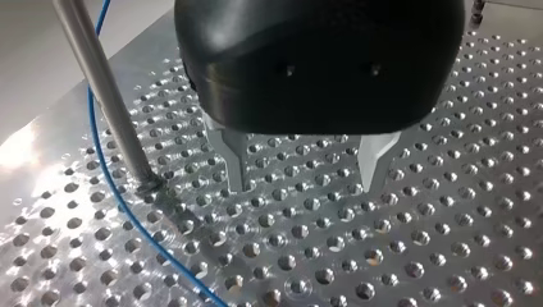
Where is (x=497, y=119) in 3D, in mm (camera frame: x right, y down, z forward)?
(151, -32, 267)

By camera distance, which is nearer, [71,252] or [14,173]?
[71,252]

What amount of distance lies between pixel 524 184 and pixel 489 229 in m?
0.043

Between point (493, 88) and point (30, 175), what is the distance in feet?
1.074

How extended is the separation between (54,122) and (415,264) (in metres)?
0.258

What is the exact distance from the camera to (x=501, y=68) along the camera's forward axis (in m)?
0.307

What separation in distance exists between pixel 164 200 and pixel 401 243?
13.6 cm

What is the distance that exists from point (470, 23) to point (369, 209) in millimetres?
238

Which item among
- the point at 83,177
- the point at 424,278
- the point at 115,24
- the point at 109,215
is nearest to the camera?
the point at 424,278

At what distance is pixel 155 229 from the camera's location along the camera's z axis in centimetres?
21.6

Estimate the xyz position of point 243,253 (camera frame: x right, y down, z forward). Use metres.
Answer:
(-0.017, 0.046, 0.204)

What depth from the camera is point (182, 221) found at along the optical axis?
21.9 centimetres

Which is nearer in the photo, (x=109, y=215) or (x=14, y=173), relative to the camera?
(x=109, y=215)

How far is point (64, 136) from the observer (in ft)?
0.887

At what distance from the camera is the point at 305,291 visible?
0.189 metres

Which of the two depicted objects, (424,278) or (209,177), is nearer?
(424,278)

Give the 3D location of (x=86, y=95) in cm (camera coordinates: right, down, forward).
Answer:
(-14.6, -5.4, 30.1)

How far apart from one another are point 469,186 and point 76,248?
0.224 metres

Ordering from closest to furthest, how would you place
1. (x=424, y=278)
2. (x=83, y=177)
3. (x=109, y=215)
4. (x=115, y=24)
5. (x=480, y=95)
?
(x=424, y=278), (x=109, y=215), (x=83, y=177), (x=480, y=95), (x=115, y=24)

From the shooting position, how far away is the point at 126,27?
1.269 ft

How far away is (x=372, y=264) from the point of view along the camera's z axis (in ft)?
0.648

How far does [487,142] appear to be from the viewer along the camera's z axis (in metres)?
0.255

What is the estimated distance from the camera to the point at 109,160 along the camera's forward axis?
25.3cm
